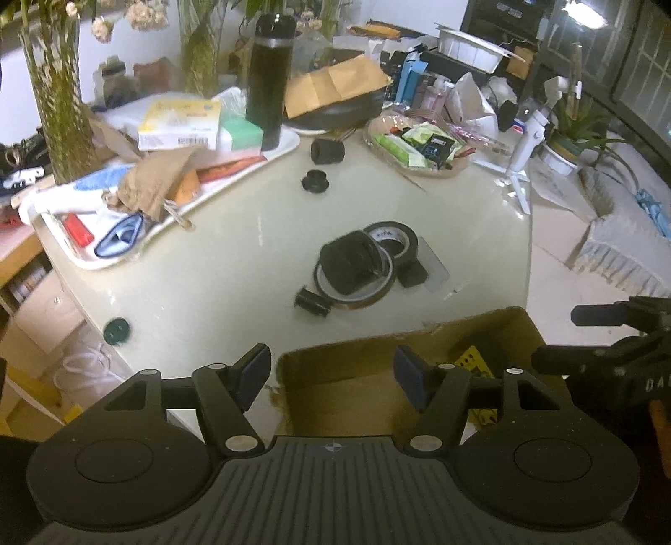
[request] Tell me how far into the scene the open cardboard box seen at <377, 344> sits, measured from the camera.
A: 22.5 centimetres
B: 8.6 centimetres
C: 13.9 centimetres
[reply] A
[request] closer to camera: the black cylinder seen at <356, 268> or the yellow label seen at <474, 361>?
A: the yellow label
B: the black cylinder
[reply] A
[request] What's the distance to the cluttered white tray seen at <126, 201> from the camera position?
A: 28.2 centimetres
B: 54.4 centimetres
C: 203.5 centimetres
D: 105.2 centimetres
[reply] A
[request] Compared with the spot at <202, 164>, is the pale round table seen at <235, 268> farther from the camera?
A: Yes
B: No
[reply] B
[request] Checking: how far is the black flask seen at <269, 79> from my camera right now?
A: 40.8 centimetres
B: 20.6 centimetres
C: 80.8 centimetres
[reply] A
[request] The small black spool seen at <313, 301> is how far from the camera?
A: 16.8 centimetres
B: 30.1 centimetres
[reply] B
